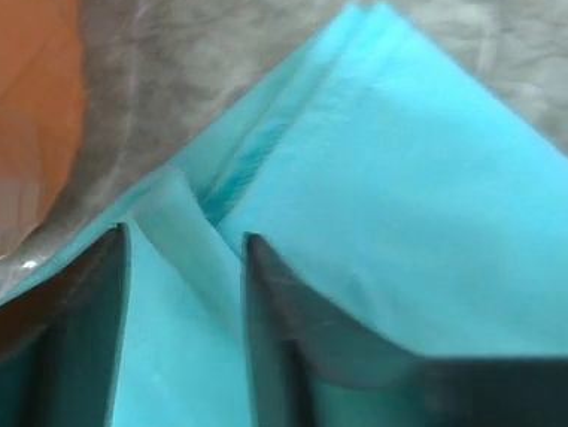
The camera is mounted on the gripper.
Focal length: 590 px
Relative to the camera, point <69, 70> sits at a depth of twenty centimetres.
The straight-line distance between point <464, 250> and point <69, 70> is sixteen centimetres.
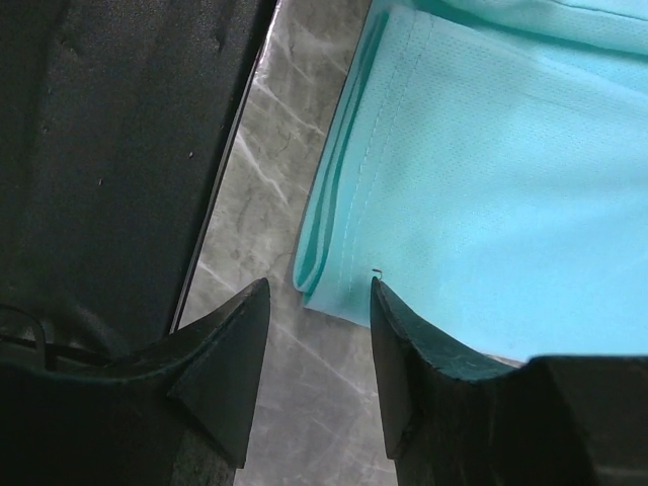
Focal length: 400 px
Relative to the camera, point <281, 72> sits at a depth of fifteen centimetres.
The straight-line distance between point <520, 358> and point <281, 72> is sixteen centimetres.
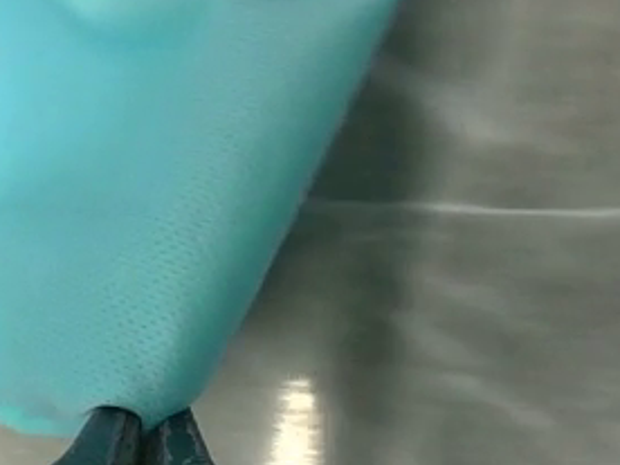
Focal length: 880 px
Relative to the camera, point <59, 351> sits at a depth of fourteen centimetres.
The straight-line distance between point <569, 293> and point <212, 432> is ten centimetres.
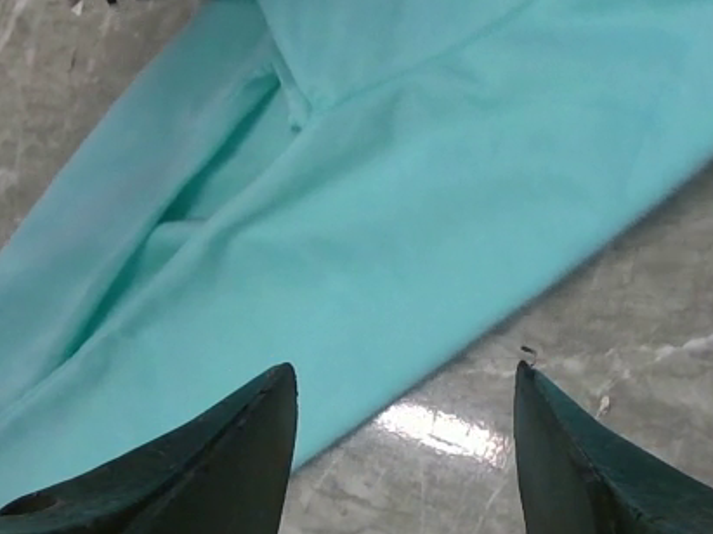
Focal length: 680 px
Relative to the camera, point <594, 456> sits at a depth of nine centimetres.
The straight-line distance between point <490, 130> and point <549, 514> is nineteen centimetres.
